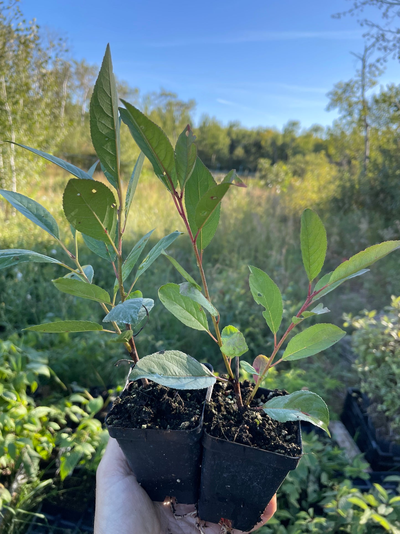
[request] If you measured straight from the black plastic nursery pot @ (240,480) to the second black nursery pot @ (164,460) with a ruler, what would you get? Reply in plain English.
[reply] Measured point to point, the black plastic nursery pot @ (240,480) and the second black nursery pot @ (164,460) are 0.050 m apart.
[request] Which is farther from the spot the photo was taken from, the spot at pixel (113,145) or the black plastic nursery pot @ (240,480)? Reply in plain English.
[reply] Seen from the camera, of the spot at pixel (113,145) and the black plastic nursery pot @ (240,480) the further one is the black plastic nursery pot @ (240,480).
[request] How far away from the viewer does the second black nursery pot @ (164,460) sit? Reply in plain English.
[reply] From the lens, the second black nursery pot @ (164,460) is about 0.237 m away.
[request] Determine whether the spot at pixel (231,410) is positioned farther from the camera than the spot at pixel (91,208). (Y/N)
[reply] Y.
